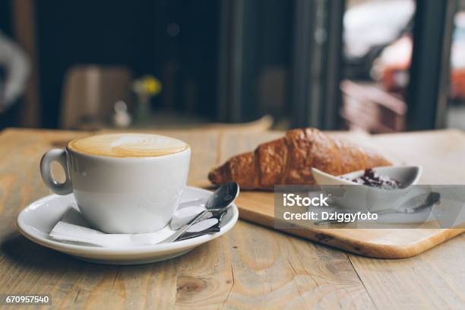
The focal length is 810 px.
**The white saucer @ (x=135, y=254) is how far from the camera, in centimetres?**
Maybe 55.5 cm.

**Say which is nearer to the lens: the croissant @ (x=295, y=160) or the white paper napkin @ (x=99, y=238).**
That's the white paper napkin.

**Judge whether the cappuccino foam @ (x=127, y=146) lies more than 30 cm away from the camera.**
yep

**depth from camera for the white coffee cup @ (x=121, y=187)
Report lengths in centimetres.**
About 58.2 cm.

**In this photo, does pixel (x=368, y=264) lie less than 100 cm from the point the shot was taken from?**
yep

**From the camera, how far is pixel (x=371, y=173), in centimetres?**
The camera is 70.1 cm from pixel (x=371, y=173).

